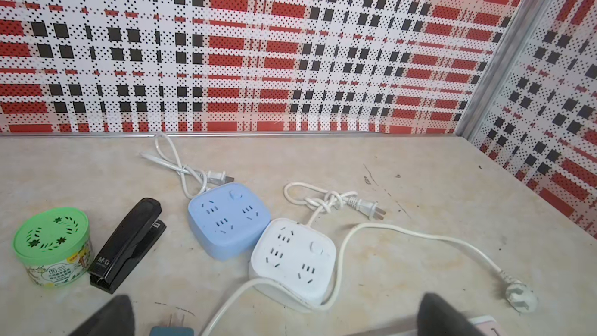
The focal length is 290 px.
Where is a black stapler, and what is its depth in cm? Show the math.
Position in the image: (135, 237)
Opposite edges: (112, 233), (143, 257)
Apparent size = sqrt((143 - 112)**2 + (257 - 233)**2) = 39 px
Physical size ~ 4.9 cm
Distance from the camera = focal length * physical size / apparent size = 290 * 4.9 / 39 = 36.4 cm
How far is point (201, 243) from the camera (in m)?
0.384
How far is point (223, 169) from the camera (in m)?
0.526
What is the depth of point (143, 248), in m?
0.367
